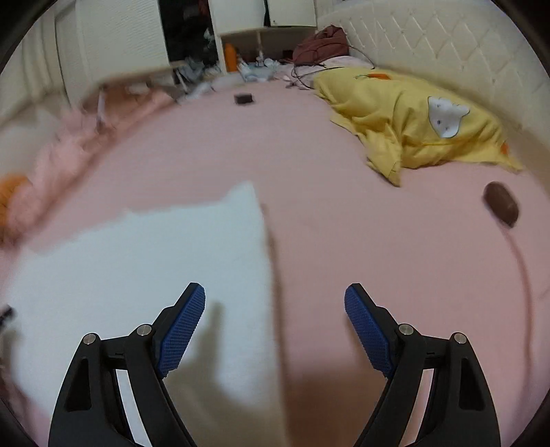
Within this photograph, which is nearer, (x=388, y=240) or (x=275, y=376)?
(x=275, y=376)

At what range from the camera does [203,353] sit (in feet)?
0.367

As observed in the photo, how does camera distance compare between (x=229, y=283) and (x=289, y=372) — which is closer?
(x=289, y=372)

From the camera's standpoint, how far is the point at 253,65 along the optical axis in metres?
1.082

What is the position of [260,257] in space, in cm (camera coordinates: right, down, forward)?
(-1.0, 2.0, 15.5)

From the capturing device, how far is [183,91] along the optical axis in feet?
3.270

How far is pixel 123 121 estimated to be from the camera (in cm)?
70.1

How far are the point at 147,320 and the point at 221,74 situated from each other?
1459mm

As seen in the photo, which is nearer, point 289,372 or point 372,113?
point 289,372

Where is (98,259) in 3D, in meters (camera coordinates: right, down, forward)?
(-0.214, 0.036, 0.192)

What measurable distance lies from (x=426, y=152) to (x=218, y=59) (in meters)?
1.391

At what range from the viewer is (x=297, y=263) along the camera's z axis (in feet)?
0.574

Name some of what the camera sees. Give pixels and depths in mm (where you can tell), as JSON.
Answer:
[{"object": "yellow blanket", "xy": [412, 127], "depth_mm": 222}, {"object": "quilted headboard", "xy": [430, 45]}, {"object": "small dark box", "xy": [244, 99], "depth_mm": 625}]

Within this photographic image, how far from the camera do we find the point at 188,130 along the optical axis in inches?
19.50

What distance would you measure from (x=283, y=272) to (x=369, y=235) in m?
0.088

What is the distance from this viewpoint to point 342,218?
205 mm

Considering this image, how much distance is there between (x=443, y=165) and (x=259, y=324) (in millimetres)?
354

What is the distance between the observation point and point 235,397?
9.1 centimetres
